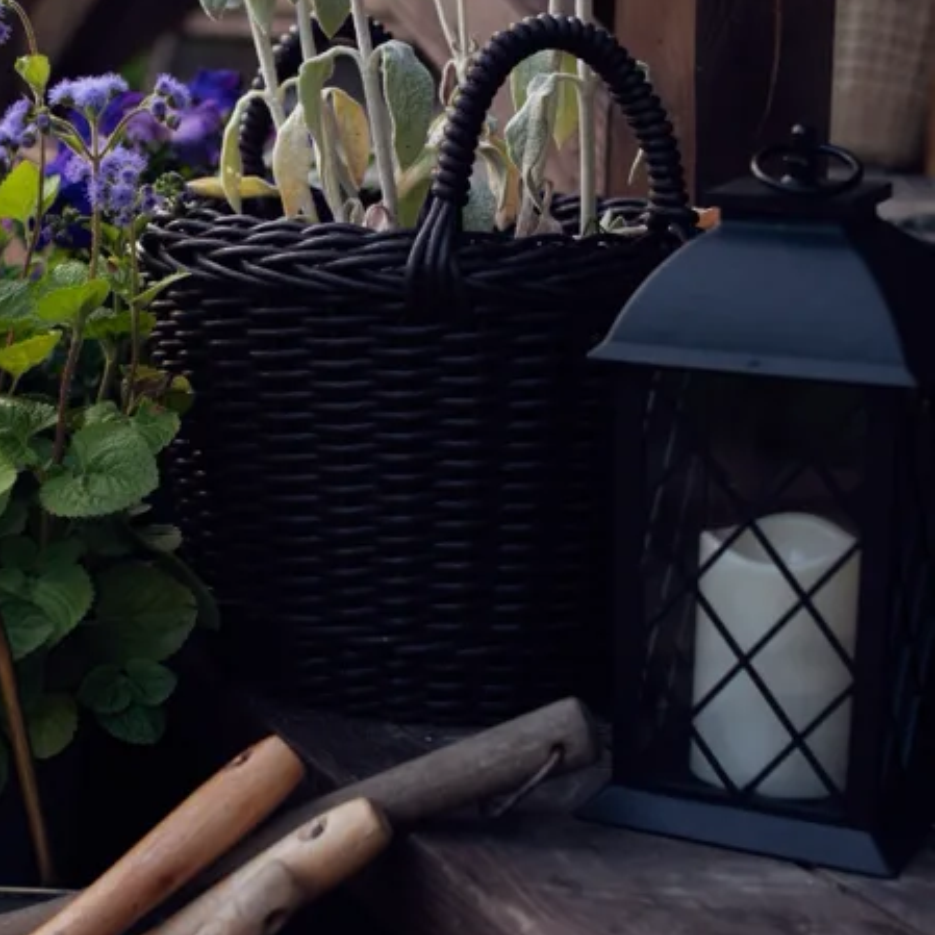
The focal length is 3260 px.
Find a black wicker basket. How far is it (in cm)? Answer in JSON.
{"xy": [407, 430], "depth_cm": 150.3}
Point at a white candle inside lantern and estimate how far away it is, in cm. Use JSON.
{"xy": [781, 659], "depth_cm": 138.3}
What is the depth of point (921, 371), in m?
1.313
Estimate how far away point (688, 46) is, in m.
1.585
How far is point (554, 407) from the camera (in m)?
1.505
